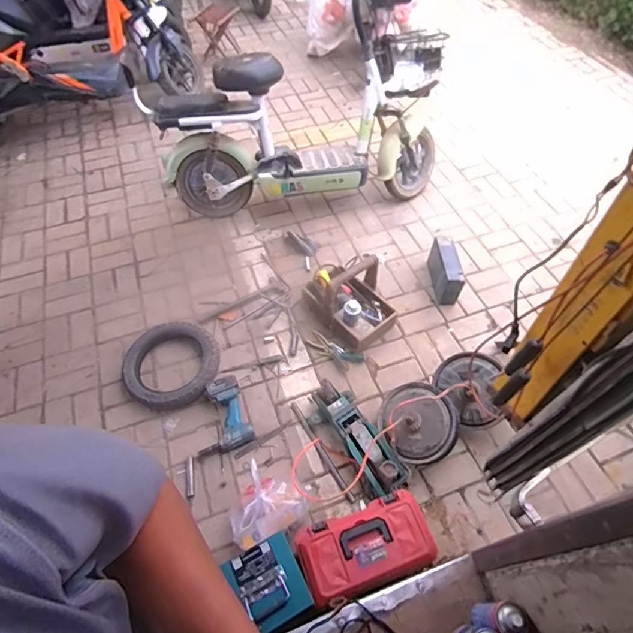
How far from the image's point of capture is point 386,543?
1.118 m

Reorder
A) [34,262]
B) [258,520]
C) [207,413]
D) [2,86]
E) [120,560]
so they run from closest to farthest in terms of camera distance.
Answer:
[120,560] < [258,520] < [207,413] < [34,262] < [2,86]

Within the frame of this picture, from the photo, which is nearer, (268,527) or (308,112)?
(268,527)

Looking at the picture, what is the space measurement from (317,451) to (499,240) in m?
1.316

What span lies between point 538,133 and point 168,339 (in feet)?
7.703

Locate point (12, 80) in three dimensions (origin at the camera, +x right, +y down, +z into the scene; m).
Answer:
(-1.520, -1.182, 2.086)

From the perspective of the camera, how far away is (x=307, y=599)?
924 mm

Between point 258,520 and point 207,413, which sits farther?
point 207,413

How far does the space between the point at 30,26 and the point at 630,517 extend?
2.871 metres

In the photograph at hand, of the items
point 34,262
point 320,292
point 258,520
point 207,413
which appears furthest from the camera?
point 34,262

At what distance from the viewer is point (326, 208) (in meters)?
2.082

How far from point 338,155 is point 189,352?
44.67 inches

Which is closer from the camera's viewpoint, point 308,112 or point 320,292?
point 320,292

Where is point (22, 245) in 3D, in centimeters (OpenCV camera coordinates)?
(-135.3, -32.7, 192.0)

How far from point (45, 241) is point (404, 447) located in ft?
5.913

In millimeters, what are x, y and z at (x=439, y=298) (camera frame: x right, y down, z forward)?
(505, -73, 1712)

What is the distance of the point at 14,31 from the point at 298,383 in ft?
7.120

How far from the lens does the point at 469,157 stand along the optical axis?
90.33 inches

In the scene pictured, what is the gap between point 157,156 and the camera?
2.272m

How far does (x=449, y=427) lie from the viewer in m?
1.313

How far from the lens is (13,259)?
6.144ft

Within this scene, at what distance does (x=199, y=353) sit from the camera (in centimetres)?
159.3

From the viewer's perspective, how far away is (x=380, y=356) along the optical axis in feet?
5.275
